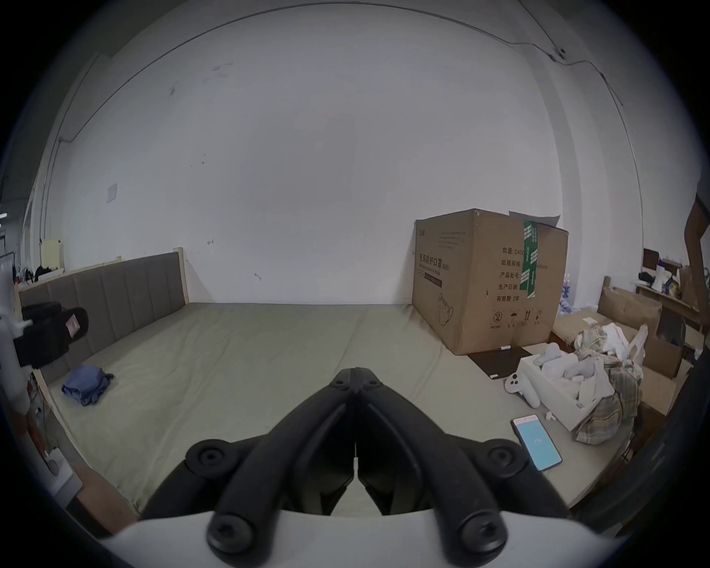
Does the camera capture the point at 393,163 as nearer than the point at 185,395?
No

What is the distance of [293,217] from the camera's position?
3.706 feet

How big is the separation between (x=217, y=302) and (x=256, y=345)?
0.75m

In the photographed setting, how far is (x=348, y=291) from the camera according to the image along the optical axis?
1233 millimetres

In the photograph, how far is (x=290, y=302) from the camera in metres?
1.23

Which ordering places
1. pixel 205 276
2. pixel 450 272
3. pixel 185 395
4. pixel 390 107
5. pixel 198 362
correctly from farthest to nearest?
pixel 205 276, pixel 390 107, pixel 450 272, pixel 198 362, pixel 185 395

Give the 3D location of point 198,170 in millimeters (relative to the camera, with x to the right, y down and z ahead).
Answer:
(-1045, -763, 1014)

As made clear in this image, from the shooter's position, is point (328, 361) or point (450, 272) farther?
point (450, 272)

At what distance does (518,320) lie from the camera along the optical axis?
2.089 feet

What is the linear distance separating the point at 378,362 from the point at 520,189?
5.030 ft

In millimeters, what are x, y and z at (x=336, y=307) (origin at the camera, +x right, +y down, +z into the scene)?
(-103, 129, 1180)

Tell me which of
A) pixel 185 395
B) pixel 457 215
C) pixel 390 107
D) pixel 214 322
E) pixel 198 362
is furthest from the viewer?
pixel 390 107

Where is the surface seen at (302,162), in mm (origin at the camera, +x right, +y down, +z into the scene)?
(-301, -700, 1059)

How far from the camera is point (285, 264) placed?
1.19m

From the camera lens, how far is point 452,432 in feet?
1.14

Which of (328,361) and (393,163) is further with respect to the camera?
(393,163)

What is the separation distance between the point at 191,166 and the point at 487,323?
6.170ft

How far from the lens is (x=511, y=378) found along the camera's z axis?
45.6 centimetres

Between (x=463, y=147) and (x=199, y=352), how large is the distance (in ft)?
5.74

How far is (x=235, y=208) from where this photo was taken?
1096mm

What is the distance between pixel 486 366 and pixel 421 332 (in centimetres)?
32.7

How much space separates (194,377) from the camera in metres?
0.47

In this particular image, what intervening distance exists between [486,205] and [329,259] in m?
1.07
